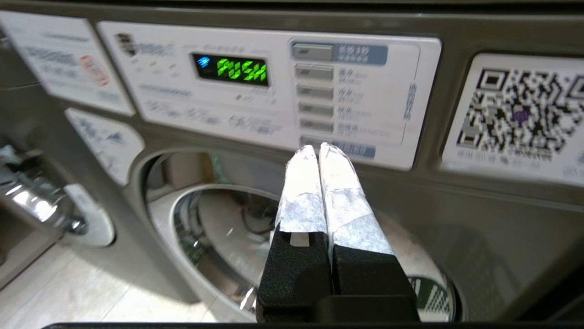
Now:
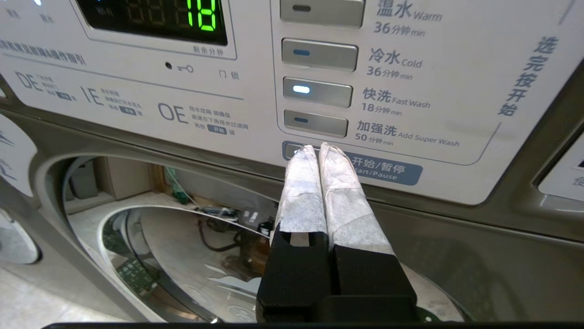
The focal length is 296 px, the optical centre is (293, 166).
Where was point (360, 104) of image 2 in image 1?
[337, 115]
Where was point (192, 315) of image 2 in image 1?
[235, 284]
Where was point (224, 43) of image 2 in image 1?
[269, 86]
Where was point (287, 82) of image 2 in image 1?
[300, 105]
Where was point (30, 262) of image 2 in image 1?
[105, 245]
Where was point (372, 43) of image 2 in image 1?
[339, 86]
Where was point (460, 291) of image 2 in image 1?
[411, 228]
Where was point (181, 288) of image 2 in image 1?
[226, 261]
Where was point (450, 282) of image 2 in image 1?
[404, 222]
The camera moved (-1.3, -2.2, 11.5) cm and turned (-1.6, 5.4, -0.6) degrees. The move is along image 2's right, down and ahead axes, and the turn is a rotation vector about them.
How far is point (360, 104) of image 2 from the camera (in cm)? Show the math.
Same point in image 1: (337, 115)
Lens distortion: small
With the camera's turn undone = (337, 115) rotated by (1.6, -5.4, 0.6) degrees = (310, 107)
Disparity in x = 310 - 360 = -50 px
Pixels from centre = 310 - 293 = 17 px
Depth = (focal length * move right - pixels from centre * move ahead) / disparity = (296 * (-1.3) - 17 * 11.5) / (-50) = (-384.8 - 195.5) / (-50) = -580.3 / (-50) = 11.6 cm
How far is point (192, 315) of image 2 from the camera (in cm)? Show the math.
Same point in image 1: (235, 284)
Lens distortion: small
With the camera's turn undone = (235, 284) rotated by (1.6, -5.4, 0.6) degrees = (205, 276)
Disparity in y = 276 - 315 = -39 px
Pixels from centre = 276 - 166 = 110 px
Depth = (focal length * move down - pixels from centre * move ahead) / disparity = (296 * (-2.2) - 110 * 11.5) / (-39) = (-651.2 - 1265) / (-39) = -1916.2 / (-39) = 49.1 cm
